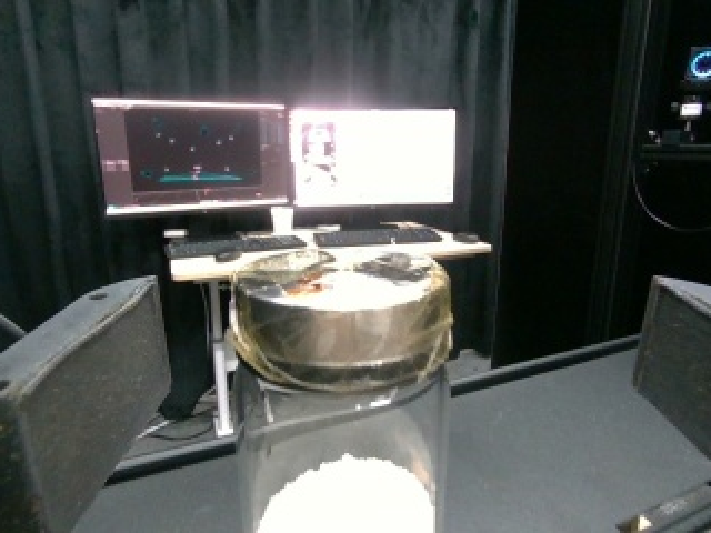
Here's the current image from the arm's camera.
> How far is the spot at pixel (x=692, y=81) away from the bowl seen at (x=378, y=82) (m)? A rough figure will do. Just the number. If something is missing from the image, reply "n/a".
n/a
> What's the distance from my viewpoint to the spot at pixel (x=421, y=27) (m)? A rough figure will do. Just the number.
2.0
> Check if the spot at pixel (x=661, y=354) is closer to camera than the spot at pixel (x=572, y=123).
Yes
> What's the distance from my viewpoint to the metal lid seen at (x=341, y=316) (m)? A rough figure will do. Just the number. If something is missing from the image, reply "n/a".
0.1
